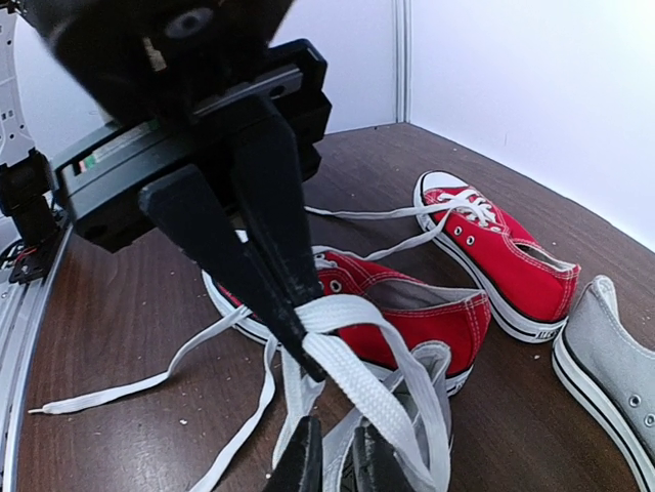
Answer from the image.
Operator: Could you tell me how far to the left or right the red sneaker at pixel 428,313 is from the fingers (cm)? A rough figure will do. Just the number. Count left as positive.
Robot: -6
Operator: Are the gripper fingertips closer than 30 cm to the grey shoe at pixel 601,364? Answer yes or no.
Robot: yes
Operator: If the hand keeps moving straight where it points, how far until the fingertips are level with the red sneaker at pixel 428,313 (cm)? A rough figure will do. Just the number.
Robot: 11
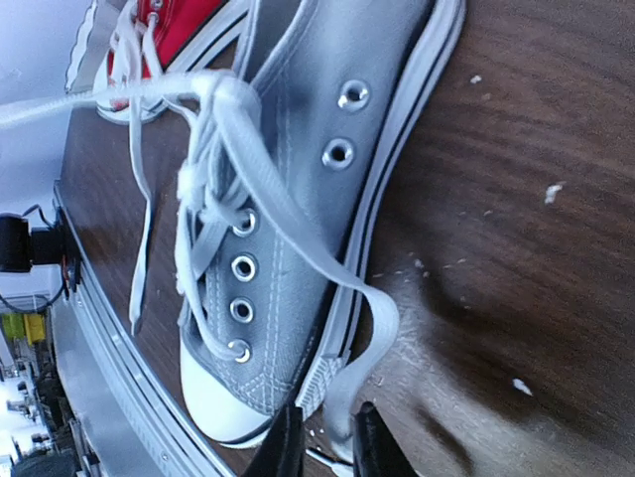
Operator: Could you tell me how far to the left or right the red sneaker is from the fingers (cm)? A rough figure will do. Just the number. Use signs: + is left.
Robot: 11
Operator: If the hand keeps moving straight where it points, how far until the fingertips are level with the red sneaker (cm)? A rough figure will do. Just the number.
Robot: 15
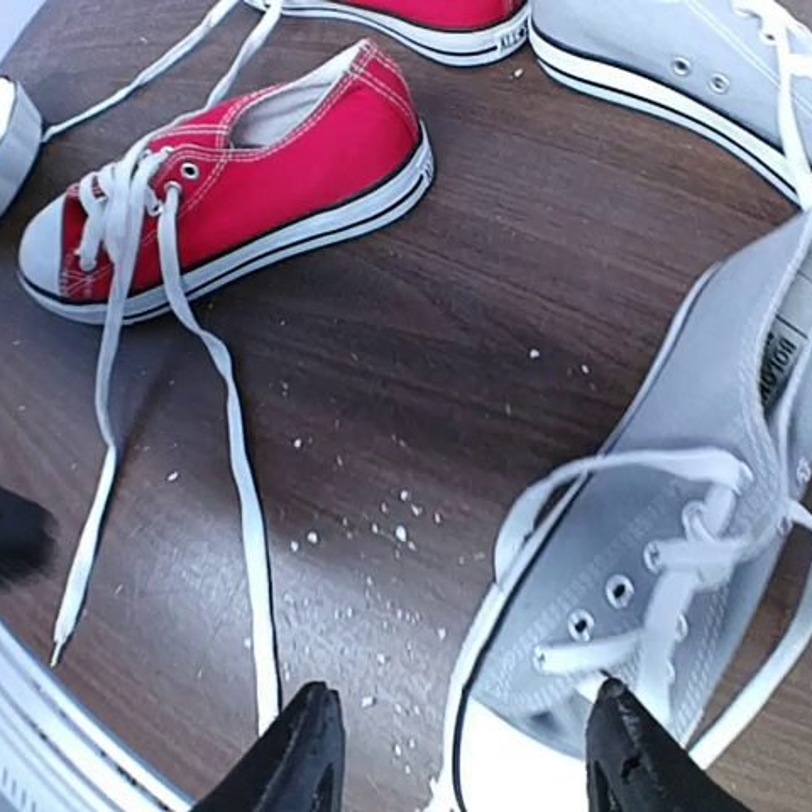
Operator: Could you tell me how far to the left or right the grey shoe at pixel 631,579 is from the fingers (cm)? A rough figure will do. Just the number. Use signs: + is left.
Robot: -5
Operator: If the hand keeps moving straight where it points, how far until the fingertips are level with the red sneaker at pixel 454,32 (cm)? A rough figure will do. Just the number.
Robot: 23
